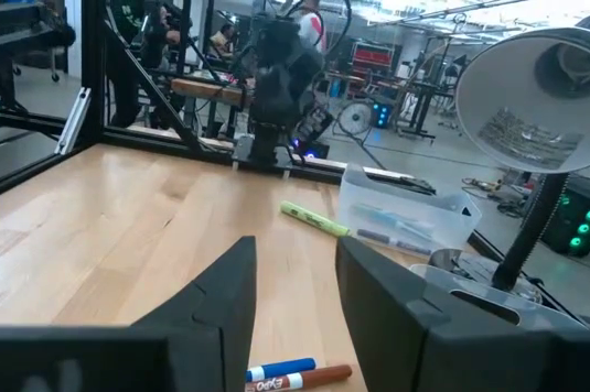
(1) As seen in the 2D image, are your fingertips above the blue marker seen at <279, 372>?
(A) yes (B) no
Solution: (A)
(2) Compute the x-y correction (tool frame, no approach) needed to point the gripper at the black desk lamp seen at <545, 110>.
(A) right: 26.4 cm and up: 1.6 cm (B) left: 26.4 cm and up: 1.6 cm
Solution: (A)
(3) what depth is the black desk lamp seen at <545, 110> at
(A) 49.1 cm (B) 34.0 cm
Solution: (B)
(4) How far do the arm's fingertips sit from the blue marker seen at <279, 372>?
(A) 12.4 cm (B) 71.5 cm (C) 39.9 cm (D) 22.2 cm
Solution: (D)
